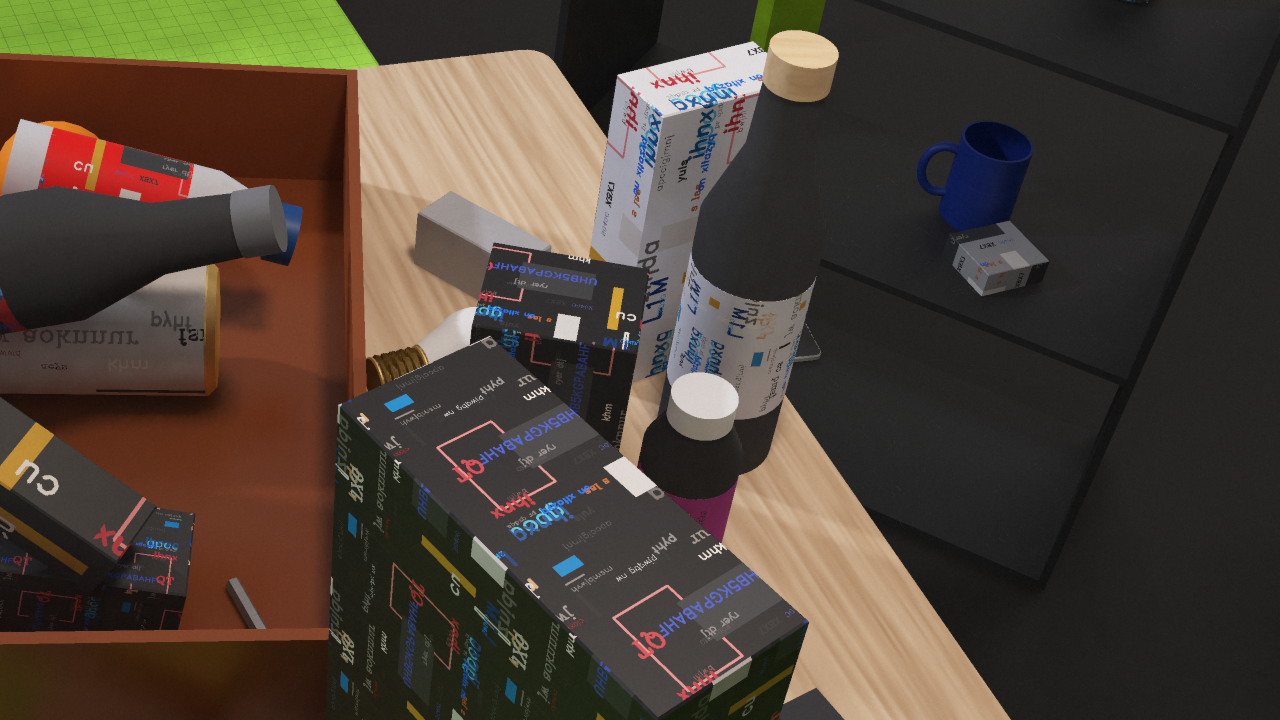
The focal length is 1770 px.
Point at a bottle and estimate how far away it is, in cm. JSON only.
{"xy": [760, 246], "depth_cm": 79.2}
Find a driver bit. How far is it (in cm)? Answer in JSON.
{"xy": [245, 604], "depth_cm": 77.1}
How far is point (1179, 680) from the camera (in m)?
1.904
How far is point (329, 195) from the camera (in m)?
1.006
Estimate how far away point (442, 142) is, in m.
1.065
